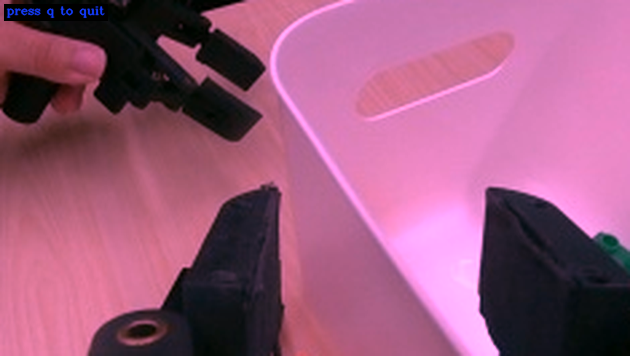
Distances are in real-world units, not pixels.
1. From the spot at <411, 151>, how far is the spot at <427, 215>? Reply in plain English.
It comes to 48 mm.
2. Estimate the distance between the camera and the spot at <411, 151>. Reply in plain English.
281 mm or so.
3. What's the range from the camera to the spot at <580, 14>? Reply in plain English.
Its depth is about 263 mm.
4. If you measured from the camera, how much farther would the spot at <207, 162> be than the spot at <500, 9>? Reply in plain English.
About 119 mm.
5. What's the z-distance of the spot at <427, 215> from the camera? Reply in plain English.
Approximately 313 mm.
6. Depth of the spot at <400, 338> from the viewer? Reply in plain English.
Close to 156 mm.
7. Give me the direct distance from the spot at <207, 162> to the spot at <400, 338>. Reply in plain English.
About 235 mm apart.
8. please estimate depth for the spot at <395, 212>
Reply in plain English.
The depth is 302 mm.
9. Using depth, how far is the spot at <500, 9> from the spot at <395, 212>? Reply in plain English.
Looks like 112 mm.
